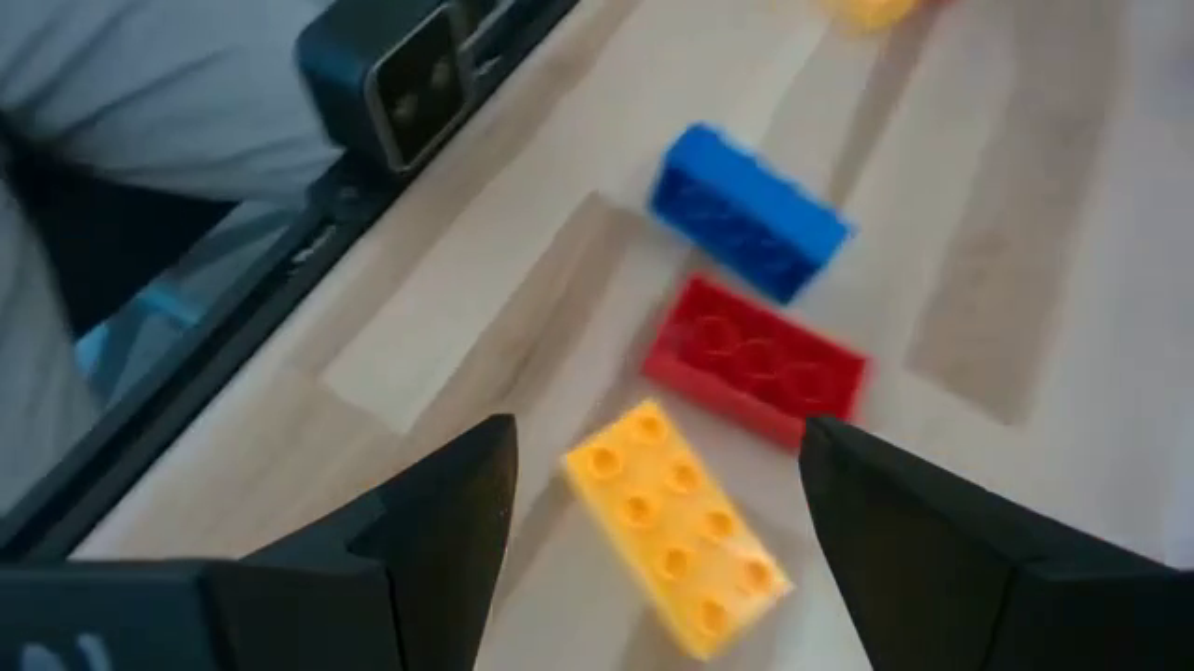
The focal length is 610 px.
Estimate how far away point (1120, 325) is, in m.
0.227
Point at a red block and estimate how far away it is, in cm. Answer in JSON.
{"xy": [758, 360], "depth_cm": 18.2}
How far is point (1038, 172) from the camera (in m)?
0.252
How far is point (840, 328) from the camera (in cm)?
21.2
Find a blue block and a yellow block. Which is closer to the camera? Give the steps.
Blue block: at (750, 183), depth: about 19.3 cm
Yellow block: at (676, 526), depth: about 16.0 cm
Compare the depths: 16.0 < 19.3
Closer to the camera: yellow block
